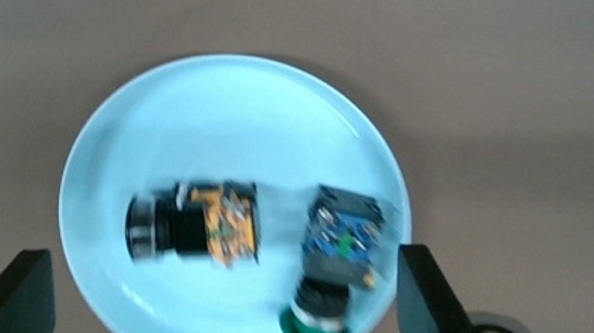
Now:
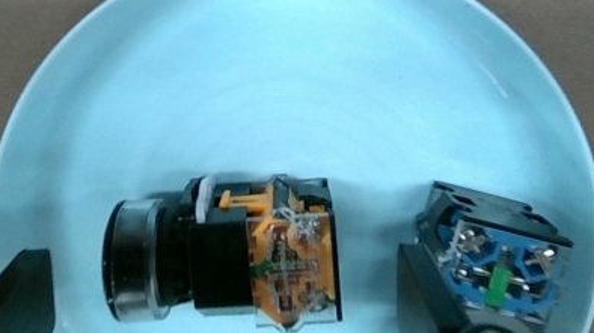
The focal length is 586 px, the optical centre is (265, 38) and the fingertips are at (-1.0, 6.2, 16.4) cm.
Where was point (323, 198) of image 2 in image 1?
[250, 194]
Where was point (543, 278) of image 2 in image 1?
[371, 241]
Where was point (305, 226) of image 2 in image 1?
[237, 210]
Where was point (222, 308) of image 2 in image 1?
[192, 256]
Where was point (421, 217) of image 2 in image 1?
[309, 204]
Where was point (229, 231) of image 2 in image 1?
[194, 213]
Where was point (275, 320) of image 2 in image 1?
[221, 263]
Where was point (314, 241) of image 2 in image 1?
[242, 219]
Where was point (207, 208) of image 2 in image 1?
[183, 201]
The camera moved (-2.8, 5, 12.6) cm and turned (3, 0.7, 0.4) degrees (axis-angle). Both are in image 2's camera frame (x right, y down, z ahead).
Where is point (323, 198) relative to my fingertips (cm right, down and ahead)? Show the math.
Same point in image 1: (250, 194)
Lens distortion: small
With the camera's turn undone = (250, 194) rotated by (-3, -0.7, -0.4) degrees = (244, 228)
Shift in x = 244 - 323 = -79 px
Pixels from centre = 244 - 265 = -21 px
Depth = (focal length × move right - pixels from centre × move ahead) / shift = (586 × (-2.8) - (-21) × 12.6) / (-79) = (-1640.8 - (-264.6)) / (-79) = -1376.2 / (-79) = 17.4 cm
Right of the camera = (x - centre x) × depth / focal length = (323 - 265) × 17.4 / 586 = 1.7 cm
Down from the camera = (y - centre y) × depth / focal length = (198 - 38) × 17.4 / 586 = 4.8 cm
From the fingertips = (right, down, depth) - fingertips = (1.7, 4.8, 17.4) - (-1.0, 6.2, 16.4) = (2.7, -1.4, 1.0) cm
Is that point where the fingertips would close? maybe
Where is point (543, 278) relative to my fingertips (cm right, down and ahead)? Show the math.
Same point in image 1: (371, 241)
Lens distortion: small
With the camera's turn undone = (371, 241) rotated by (-3, -0.7, -0.4) degrees = (367, 275)
Shift in x = 367 - 543 = -176 px
Pixels from centre = 367 - 265 = 102 px
Depth = (focal length × move right - pixels from centre × move ahead) / shift = (586 × (-2.8) - 102 × 12.6) / (-176) = (-1640.8 - 1285.2) / (-176) = -2926 / (-176) = 16.6 cm
Right of the camera ≈ 8.0 cm
Down from the camera ≈ 6.9 cm
From the fingertips = (right, down, depth) - fingertips = (8.0, 6.9, 16.6) - (-1.0, 6.2, 16.4) = (9.0, 0.7, 0.2) cm
Is that point where the fingertips would close? no
